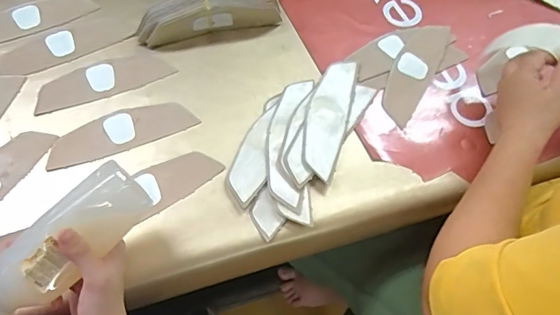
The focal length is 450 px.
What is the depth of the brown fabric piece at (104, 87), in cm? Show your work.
Endpoints: (34, 109), (175, 69)
Real size ~ 18.5 cm
Size in pixels = sqrt((175 - 34)**2 + (109 - 69)**2) = 147 px
Depth = focal length * real size / size in pixels = 450 * 18.5 / 147 = 56.6 cm
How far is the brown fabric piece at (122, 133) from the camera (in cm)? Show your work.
Endpoints: (45, 168), (196, 117)
Real size ~ 19.1 cm
Size in pixels = sqrt((196 - 45)**2 + (168 - 117)**2) = 159 px
Depth = focal length * real size / size in pixels = 450 * 19.1 / 159 = 54.1 cm
